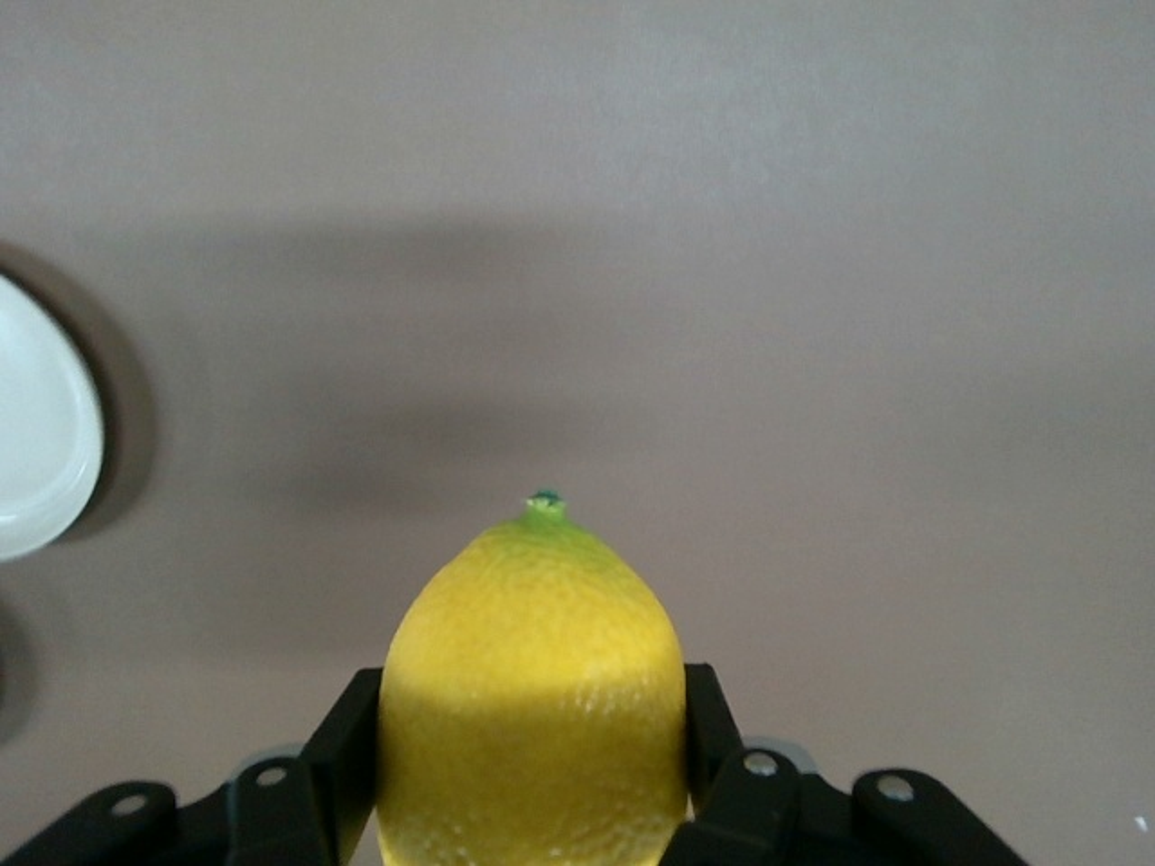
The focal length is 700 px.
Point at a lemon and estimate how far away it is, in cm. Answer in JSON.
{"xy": [531, 738], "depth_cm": 11.2}
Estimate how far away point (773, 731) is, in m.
0.513
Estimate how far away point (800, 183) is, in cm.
38.3
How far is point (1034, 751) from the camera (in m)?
0.523
